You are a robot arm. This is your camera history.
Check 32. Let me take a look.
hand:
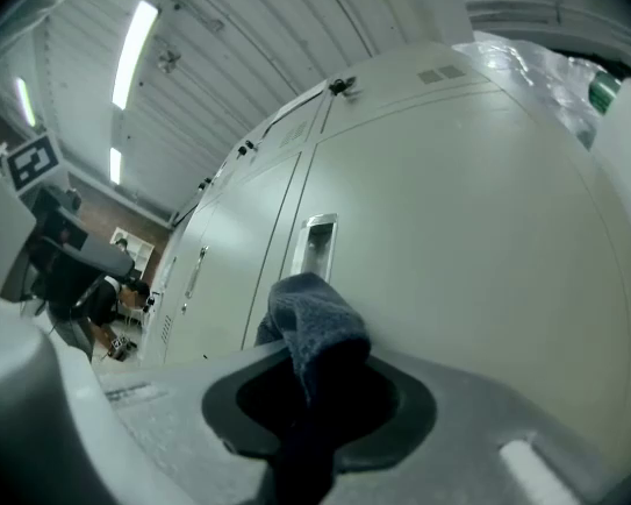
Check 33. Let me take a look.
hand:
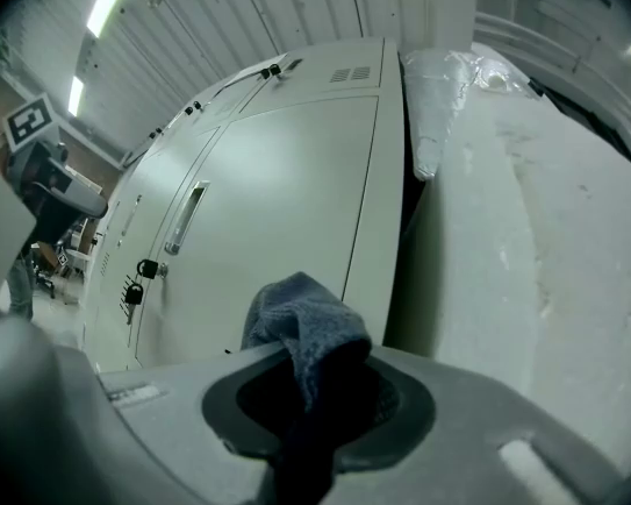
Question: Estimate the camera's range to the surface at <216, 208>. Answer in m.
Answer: About 0.189 m

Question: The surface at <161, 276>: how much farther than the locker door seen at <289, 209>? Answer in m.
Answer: About 0.032 m

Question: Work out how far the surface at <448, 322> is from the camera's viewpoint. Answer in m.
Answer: About 0.098 m

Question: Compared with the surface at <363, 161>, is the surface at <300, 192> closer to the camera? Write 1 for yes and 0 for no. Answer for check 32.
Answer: 0

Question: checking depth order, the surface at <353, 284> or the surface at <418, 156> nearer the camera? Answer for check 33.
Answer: The surface at <353, 284>

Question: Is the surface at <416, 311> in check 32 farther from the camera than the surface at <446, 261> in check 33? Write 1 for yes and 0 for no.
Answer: 0

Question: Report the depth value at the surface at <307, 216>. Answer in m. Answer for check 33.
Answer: About 0.146 m

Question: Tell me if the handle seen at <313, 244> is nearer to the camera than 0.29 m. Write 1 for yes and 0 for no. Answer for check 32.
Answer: 1

